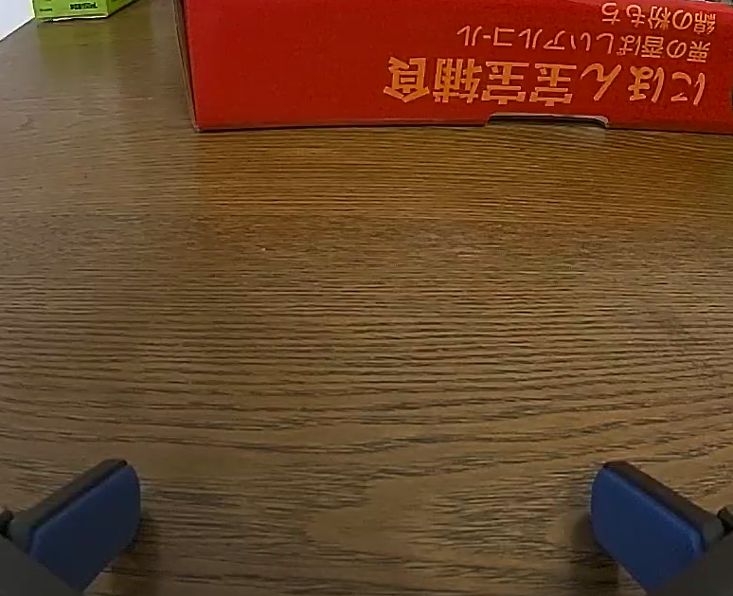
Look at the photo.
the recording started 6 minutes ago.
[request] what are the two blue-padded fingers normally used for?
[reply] they're used for gripping and picking things up.
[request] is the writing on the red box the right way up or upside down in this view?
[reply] it's upside down from this view.
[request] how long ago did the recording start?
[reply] it started 6 minutes ago.
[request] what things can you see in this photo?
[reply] there's a brown wooden surface, a red box with yellow-orange writing, part of a green box and two blue gripper fingers.
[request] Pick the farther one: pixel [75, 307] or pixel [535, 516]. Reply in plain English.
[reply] Pixel [75, 307] is deeper.
